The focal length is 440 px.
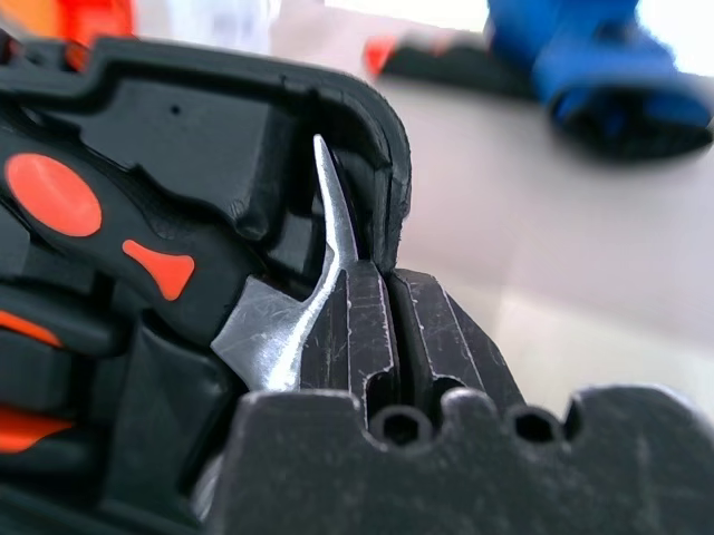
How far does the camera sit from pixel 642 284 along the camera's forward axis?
0.24 metres

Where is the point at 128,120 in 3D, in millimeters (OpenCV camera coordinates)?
(-48, -31, 94)

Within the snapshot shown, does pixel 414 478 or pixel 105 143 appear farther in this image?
pixel 105 143

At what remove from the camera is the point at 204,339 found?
88 mm

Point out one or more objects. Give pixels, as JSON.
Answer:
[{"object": "hammer", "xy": [292, 304]}]

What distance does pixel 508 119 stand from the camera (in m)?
0.34

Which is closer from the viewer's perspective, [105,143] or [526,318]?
[105,143]

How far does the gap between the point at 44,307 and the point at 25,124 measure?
5.7 centimetres

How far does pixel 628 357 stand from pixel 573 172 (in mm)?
145

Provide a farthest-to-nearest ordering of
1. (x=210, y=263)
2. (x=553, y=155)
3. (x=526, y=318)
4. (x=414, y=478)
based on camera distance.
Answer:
1. (x=553, y=155)
2. (x=526, y=318)
3. (x=210, y=263)
4. (x=414, y=478)

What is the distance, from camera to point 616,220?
271 millimetres

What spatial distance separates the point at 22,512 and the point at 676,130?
0.35m

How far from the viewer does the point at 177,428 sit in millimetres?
92

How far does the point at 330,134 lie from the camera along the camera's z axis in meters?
0.09

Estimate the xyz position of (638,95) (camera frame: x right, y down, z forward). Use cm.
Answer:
(17.4, -10.4, 26.6)

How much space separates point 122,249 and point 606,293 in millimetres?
230

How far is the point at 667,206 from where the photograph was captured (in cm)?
27.9

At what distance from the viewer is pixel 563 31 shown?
1.015 feet
